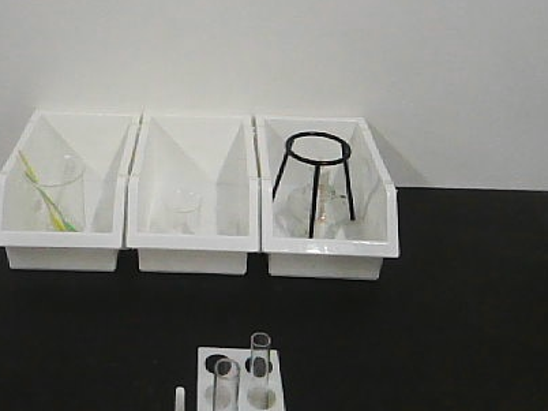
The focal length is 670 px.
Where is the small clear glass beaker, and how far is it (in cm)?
(183, 206), 92.8 cm
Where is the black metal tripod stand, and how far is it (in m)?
(334, 159), 0.952 m
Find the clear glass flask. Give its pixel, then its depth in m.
(331, 220), 0.888 m
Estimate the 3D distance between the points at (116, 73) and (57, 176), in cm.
17.9
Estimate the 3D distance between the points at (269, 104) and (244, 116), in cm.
3.9
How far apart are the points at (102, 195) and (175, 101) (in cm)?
17.1
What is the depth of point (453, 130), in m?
0.960
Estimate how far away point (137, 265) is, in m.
0.808
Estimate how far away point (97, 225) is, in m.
0.900
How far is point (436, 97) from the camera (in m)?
0.939
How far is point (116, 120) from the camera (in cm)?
95.9
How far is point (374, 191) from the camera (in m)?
0.835
